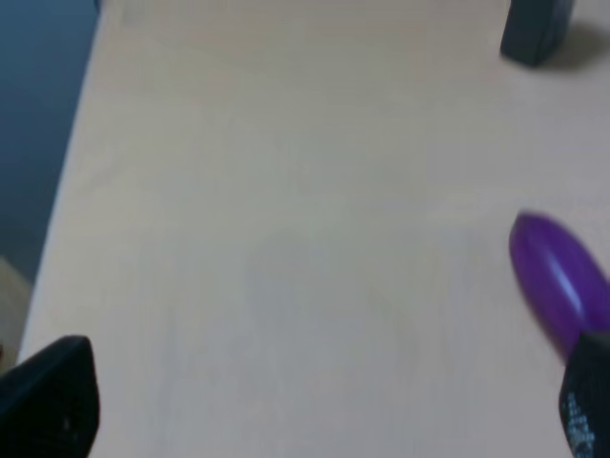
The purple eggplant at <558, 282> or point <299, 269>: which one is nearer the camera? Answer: The purple eggplant at <558, 282>.
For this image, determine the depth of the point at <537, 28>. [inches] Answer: 19.0 in.
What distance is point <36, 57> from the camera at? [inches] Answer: 28.1 in.
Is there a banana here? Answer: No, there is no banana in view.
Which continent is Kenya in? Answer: Kenya is in Africa.
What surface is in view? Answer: A pale, light-colored tabletop
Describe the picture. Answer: A blurry close view shows a shiny purple, rounded elongated object on a pale surface, with part of a dark object at the top right and dark gripper tips at the lower corners.
